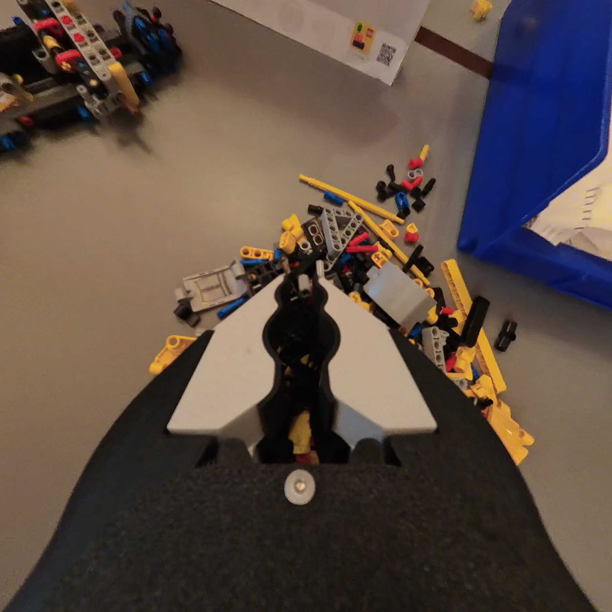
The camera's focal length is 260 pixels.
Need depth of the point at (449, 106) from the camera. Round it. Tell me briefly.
23 cm or so.
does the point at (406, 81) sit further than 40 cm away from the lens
No.
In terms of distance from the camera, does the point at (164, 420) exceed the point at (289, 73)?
No.
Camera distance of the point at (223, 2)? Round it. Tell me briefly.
Roughly 21 cm from the viewpoint.
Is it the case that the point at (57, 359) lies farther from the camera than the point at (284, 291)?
Yes.
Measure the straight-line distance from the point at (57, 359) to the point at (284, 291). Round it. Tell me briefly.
It's about 15 cm.
